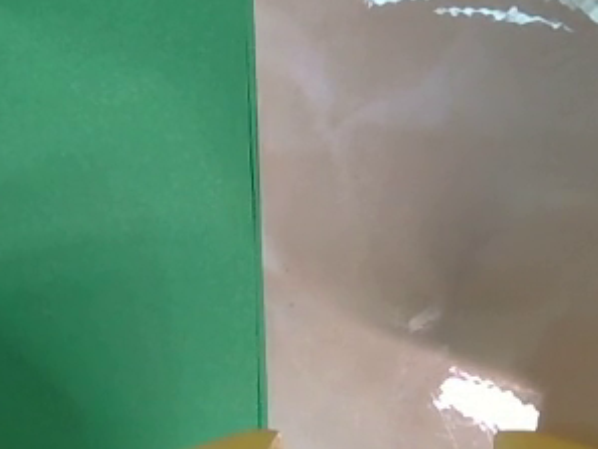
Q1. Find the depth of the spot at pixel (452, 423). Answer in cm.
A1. 10.5

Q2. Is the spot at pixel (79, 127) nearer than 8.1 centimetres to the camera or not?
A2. No.

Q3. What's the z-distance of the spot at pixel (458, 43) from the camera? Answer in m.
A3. 0.087

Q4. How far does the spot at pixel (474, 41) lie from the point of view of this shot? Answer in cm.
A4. 8.6

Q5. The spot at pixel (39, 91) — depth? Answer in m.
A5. 0.112

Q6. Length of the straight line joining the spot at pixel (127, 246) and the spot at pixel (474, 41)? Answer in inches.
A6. 2.4

